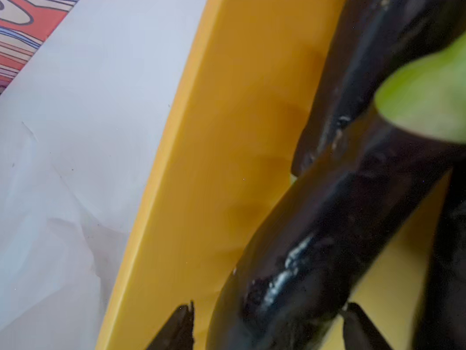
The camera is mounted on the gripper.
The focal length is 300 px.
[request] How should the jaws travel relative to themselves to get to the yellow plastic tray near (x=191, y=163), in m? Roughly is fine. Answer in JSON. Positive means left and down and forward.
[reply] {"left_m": 0.03, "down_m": -0.04, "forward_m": 0.03}
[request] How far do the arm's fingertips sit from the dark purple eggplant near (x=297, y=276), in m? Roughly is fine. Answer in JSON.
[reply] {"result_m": 0.03}
